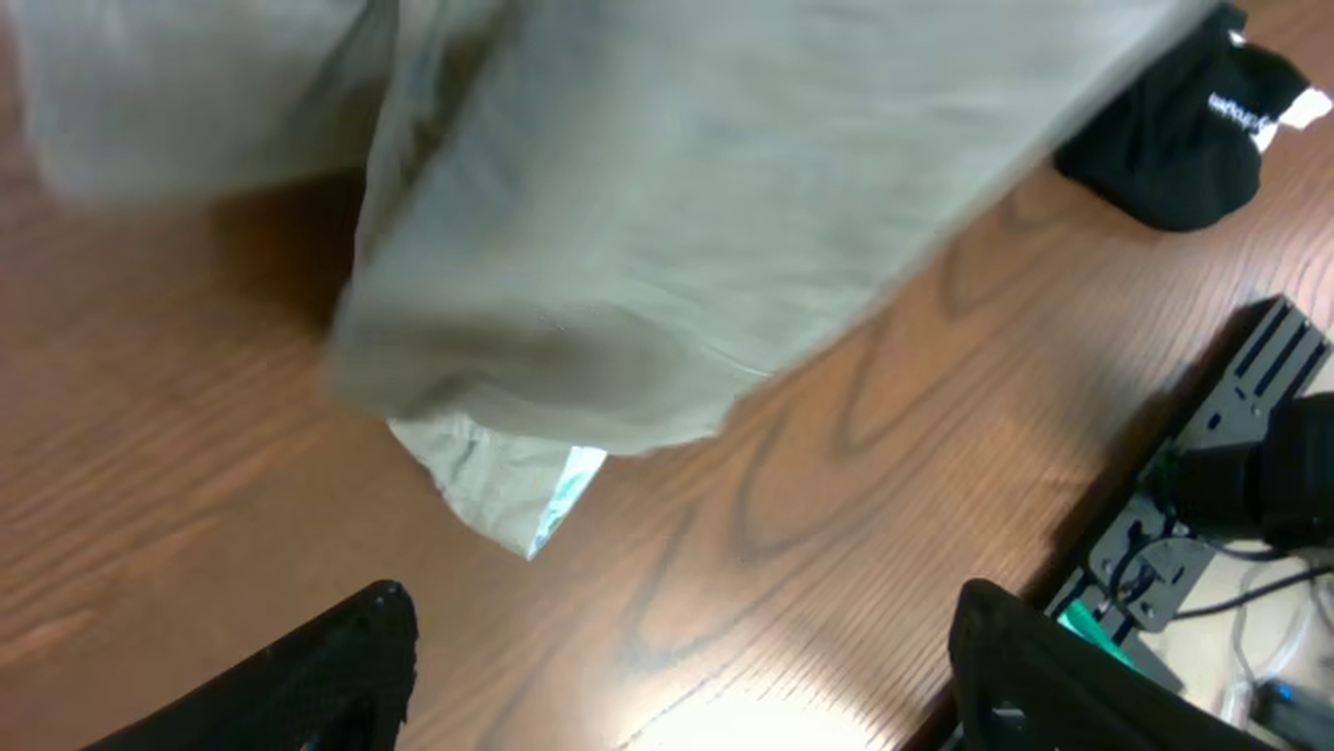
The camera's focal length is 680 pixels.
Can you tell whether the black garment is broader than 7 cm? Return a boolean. true
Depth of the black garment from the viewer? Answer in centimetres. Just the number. 51.3
